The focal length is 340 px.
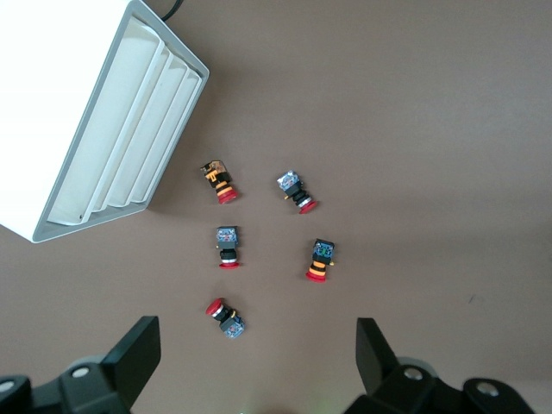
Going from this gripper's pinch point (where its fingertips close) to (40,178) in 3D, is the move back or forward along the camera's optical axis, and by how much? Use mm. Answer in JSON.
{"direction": "forward", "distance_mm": 190}

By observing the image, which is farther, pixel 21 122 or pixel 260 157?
pixel 260 157

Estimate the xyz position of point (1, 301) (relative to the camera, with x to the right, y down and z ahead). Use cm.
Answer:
(-57.8, 18.9, 69.1)

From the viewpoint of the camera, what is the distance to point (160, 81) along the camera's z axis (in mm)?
462

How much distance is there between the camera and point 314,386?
0.681 meters

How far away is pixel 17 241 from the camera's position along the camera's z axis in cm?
67.1

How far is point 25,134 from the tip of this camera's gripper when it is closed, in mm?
345

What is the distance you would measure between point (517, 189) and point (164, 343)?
2.451 feet

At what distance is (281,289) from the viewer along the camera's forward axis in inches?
25.81

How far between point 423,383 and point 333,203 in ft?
1.753

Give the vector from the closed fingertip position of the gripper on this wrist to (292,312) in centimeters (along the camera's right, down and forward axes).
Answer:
(3.8, 13.9, 49.7)

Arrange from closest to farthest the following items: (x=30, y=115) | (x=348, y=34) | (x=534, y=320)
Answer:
1. (x=30, y=115)
2. (x=348, y=34)
3. (x=534, y=320)

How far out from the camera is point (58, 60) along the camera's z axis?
33.5 centimetres

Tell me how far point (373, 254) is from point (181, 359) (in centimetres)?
44.5

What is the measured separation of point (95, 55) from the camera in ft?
1.087

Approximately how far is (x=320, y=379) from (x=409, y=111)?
548 mm

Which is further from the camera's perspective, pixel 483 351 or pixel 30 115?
pixel 483 351

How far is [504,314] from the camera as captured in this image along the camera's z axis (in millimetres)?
640

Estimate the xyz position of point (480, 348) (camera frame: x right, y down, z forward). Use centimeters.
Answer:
(39.8, 27.0, 65.2)

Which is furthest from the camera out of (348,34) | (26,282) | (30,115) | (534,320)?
(26,282)

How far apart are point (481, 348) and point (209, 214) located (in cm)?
59.5

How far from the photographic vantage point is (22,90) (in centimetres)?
34.1

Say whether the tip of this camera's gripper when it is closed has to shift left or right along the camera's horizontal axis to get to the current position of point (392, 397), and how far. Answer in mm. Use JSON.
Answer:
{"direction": "right", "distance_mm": 43}

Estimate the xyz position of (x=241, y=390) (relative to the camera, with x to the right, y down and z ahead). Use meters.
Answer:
(-0.078, 0.374, 0.691)

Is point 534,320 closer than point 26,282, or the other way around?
point 534,320

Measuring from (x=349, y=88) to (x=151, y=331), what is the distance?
21.98 inches

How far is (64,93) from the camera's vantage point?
33.9cm
